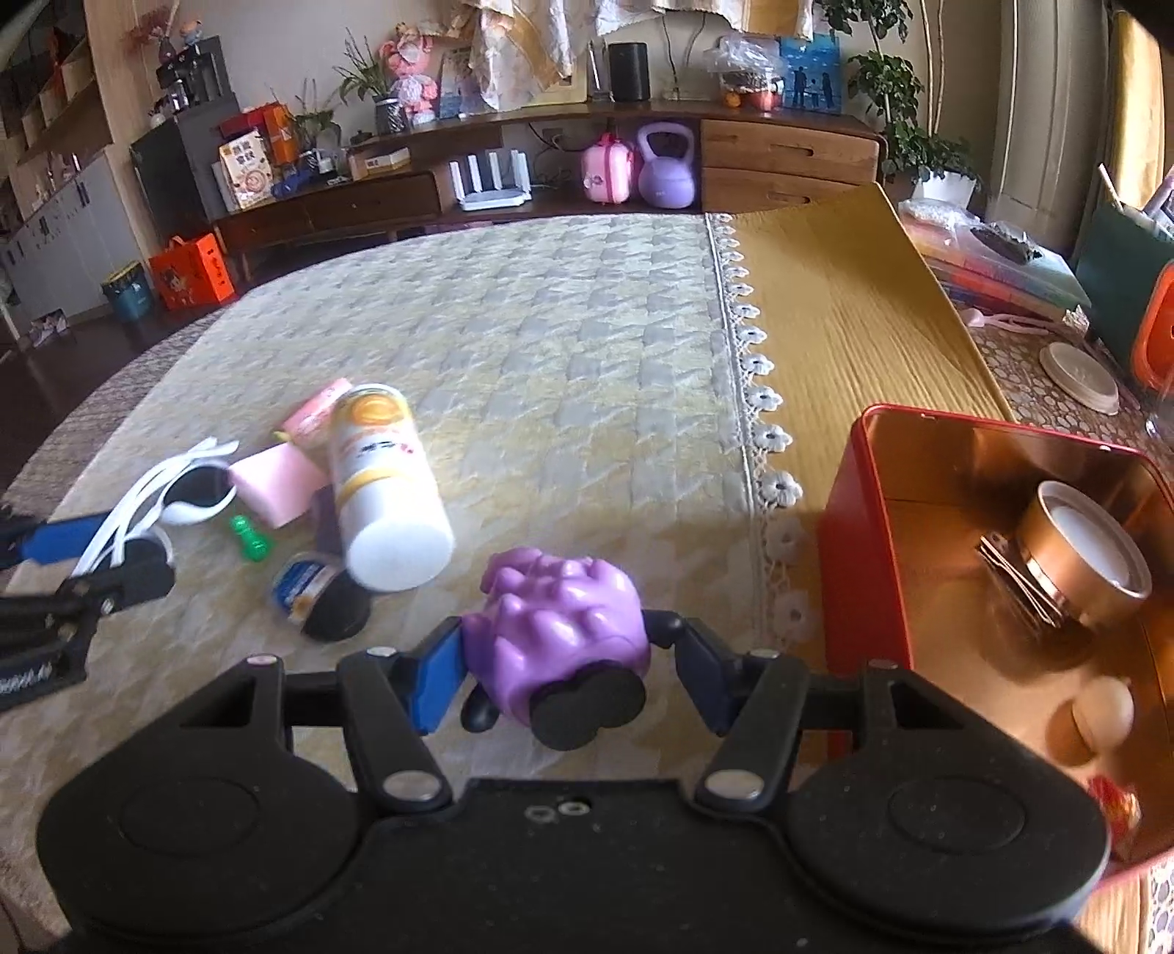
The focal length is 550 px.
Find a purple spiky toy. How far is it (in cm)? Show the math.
Location: (556, 647)
Opposite edges: (462, 634), (647, 666)
Apparent span = sqrt((647 - 462)**2 + (666 - 634)**2) = 188 px
True span ~ 4.5 cm
Distance = focal length * true span / apparent span = 550 * 4.5 / 188 = 13.2 cm
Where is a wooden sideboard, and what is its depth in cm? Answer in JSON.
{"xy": [756, 160], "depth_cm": 123.7}
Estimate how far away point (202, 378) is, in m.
0.400
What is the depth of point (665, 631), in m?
0.129
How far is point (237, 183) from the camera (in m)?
1.664
